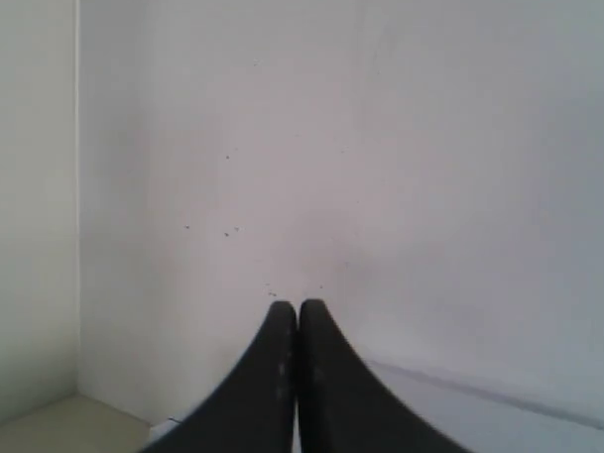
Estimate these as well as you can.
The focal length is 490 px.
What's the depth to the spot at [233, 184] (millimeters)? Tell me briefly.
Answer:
Along the camera's viewing axis, the spot at [233, 184] is 878 millimeters out.
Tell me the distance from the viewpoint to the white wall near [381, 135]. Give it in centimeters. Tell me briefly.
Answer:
The camera sees the white wall near [381, 135] at a depth of 71.6 centimeters.
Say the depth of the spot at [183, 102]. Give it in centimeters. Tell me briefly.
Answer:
The spot at [183, 102] has a depth from the camera of 92.5 centimeters.
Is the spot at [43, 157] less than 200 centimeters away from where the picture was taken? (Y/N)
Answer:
Y
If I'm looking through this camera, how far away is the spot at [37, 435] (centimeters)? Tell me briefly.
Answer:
The spot at [37, 435] appears at a camera distance of 99.2 centimeters.
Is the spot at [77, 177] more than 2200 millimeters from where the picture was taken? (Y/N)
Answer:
N
